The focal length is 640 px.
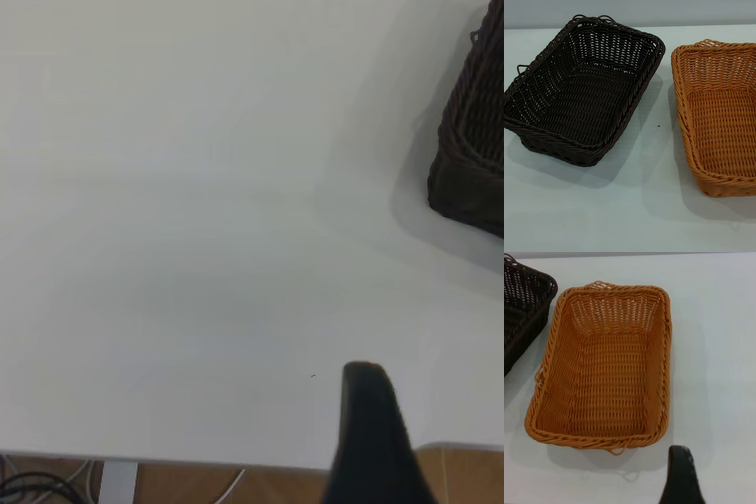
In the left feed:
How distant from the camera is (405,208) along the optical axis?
55.1 centimetres

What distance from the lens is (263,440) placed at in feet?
1.487

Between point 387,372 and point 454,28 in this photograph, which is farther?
point 454,28

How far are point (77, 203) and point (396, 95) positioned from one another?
0.308m

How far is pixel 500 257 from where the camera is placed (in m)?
0.535

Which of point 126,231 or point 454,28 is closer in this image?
point 126,231

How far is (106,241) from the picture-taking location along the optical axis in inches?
20.38

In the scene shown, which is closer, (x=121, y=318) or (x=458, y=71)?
(x=121, y=318)

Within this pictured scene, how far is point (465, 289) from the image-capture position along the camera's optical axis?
1.705 ft

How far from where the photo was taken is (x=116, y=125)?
0.570m

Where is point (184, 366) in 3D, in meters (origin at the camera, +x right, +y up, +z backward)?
(-0.050, -0.084, -0.475)

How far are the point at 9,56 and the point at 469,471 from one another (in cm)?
107.0

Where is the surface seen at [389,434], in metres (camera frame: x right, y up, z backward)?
(0.021, -0.028, -0.097)

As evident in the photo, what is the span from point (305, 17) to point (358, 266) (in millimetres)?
276

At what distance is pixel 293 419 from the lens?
462 mm

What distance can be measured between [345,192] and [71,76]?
10.63 inches

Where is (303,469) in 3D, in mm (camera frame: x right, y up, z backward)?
(35, -152, -447)

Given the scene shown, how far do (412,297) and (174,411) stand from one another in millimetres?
206

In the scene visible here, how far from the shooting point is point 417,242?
1.759 feet

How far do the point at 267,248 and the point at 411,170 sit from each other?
0.501 feet

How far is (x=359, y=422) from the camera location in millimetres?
100
